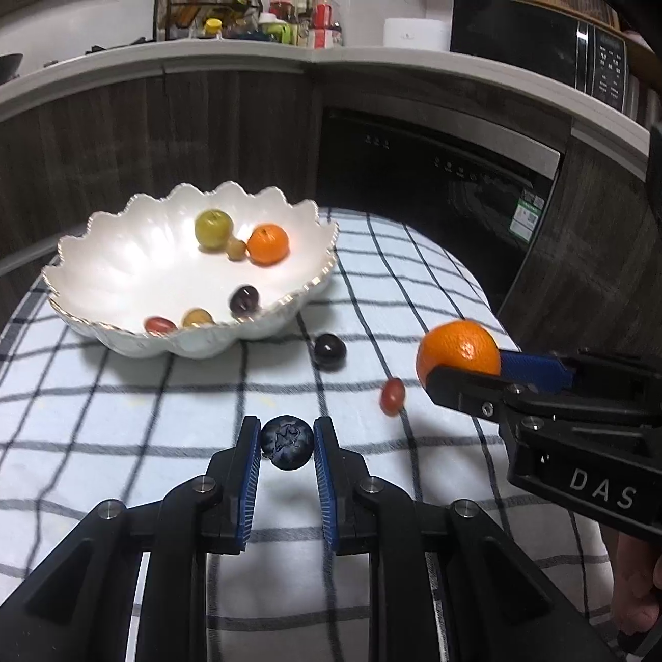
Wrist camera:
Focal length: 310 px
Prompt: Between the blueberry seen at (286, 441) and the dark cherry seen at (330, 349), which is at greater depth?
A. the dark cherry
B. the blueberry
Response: A. the dark cherry

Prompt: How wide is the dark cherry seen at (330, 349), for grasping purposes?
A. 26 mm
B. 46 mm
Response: A. 26 mm

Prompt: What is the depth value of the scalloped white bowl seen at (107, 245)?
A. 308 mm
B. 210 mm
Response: A. 308 mm

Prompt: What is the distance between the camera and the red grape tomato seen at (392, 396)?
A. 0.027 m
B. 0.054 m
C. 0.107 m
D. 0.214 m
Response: D. 0.214 m

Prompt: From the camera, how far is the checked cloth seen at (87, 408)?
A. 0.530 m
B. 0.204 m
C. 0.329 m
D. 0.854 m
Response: B. 0.204 m

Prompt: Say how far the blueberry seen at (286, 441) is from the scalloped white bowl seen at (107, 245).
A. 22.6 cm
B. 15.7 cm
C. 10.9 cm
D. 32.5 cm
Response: D. 32.5 cm

